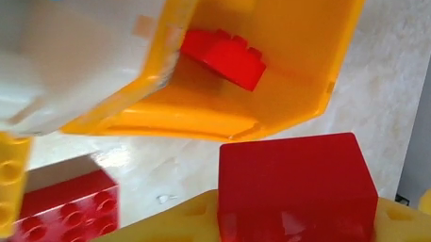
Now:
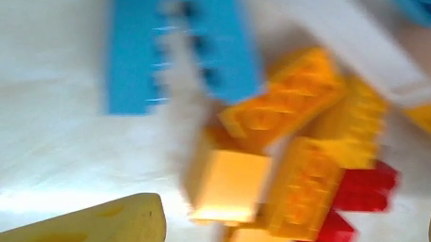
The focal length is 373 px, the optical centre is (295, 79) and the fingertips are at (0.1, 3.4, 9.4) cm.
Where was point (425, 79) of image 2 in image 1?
[44, 92]
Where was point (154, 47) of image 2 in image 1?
out of view
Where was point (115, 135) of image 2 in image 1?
out of view
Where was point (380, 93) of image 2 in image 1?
out of view
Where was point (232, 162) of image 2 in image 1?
out of view
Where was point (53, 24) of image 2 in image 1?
out of view
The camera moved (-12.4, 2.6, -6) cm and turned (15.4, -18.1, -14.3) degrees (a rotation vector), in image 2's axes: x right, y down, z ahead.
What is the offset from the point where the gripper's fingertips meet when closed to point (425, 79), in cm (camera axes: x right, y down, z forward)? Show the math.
In image 1: (44, 92)
Lens distortion: small
Corrected for the turn = (44, 92) rotated by (-15.4, 18.1, 14.3) degrees = (177, 143)
Parallax in x = 177 − 425 = -248 px
Pixels from centre = 177 − 295 = -118 px
Depth = (focal length × move right − pixels from centre × move ahead) / parallax = (373 × (-12.4) − (-118) × (-6)) / (-248) = (-4625.2 − 708) / (-248) = -5333.2 / (-248) = 21.5 cm
Right of the camera = (x − centre x) × depth / focal length = (425 − 295) × 21.5 / 373 = 7.5 cm
Down from the camera = (y − centre y) × depth / focal length = (79 − 79) × 21.5 / 373 = 0.0 cm
Offset = (right, down, depth) − fingertips = (7.5, 0.0, 21.5) − (0.1, 3.4, 9.4) = (7.4, -3.4, 12.1) cm
Would the fingertips close on that exact spot? no
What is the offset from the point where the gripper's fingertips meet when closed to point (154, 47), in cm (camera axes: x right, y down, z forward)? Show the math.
In image 1: out of view, so can't triangulate
Depth ≈ 15.4 cm
Right of the camera = (x − centre x) × depth / focal length = (154 − 295) × 15.4 / 373 = -5.8 cm
Down from the camera = (y − centre y) × depth / focal length = (47 − 79) × 15.4 / 373 = -1.3 cm
Offset = (right, down, depth) − fingertips = (-5.8, -1.3, 15.4) − (0.1, 3.4, 9.4) = (-5.9, -4.7, 6.0) cm
Would the fingertips close on that exact spot? no
